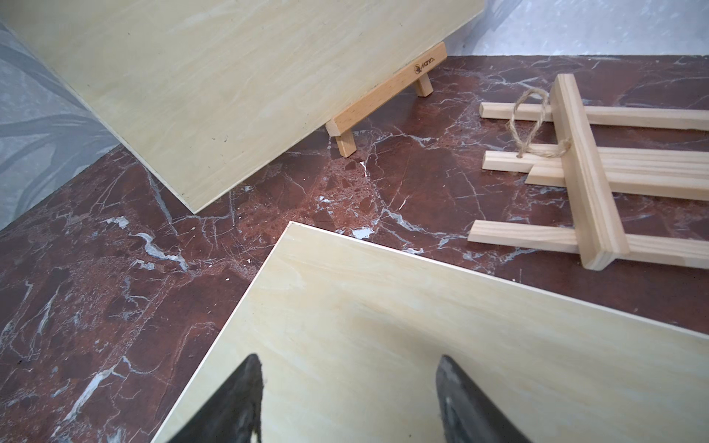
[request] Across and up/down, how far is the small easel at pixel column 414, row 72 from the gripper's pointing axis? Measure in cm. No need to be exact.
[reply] To line the gripper up with the small easel at pixel column 414, row 72 in its own frame, it should move 8 centimetres right and 11 centimetres up.
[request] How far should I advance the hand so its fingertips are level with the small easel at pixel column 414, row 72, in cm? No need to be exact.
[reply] Something like 30 centimetres.
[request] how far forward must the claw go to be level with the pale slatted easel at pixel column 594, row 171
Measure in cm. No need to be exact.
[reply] Close to 13 centimetres.
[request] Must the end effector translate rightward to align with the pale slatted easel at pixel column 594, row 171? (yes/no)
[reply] yes
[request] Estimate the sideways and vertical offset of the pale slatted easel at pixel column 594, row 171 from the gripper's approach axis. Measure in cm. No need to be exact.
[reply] The gripper should go 19 centimetres right and 4 centimetres up.
